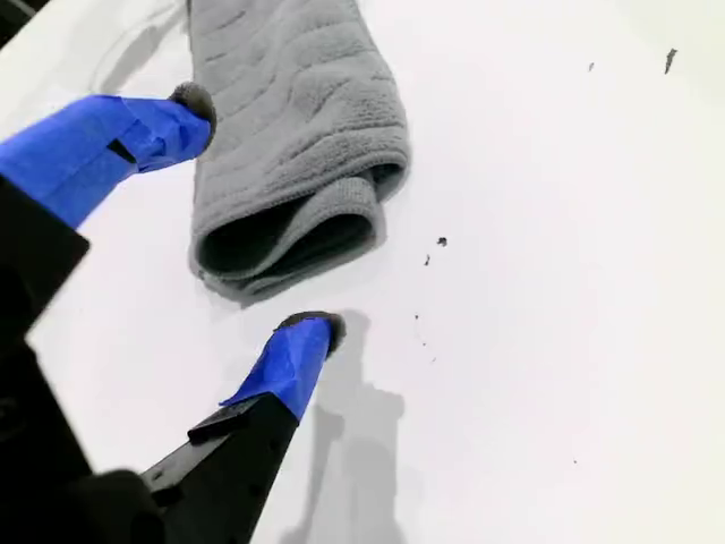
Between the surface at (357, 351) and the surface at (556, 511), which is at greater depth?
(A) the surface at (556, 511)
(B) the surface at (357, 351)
(B)
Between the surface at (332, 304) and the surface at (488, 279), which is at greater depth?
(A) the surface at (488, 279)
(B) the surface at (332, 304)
(B)
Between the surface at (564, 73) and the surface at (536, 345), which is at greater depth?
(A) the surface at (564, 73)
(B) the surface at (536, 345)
(A)
